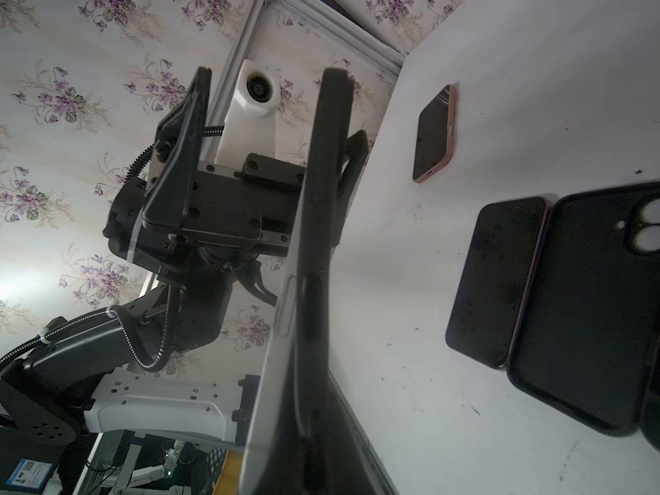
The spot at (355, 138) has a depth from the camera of 17 cm.
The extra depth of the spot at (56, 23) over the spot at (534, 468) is 34 cm.
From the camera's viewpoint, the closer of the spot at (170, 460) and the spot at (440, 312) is the spot at (440, 312).
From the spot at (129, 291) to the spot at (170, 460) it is 76 cm.
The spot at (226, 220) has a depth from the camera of 18 cm.
